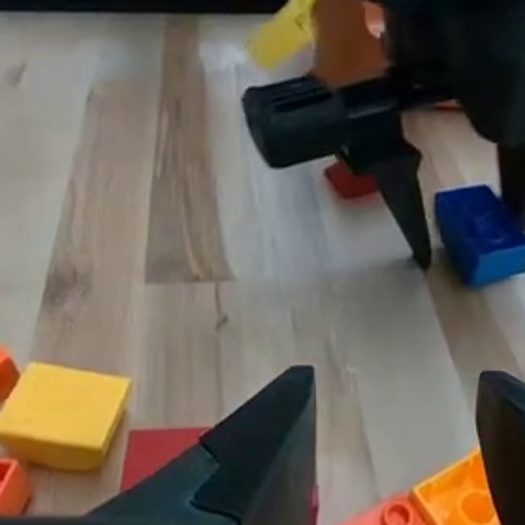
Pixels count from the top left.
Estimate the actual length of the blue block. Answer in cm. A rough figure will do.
5

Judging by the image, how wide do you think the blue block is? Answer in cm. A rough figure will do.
3

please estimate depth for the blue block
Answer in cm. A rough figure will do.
28

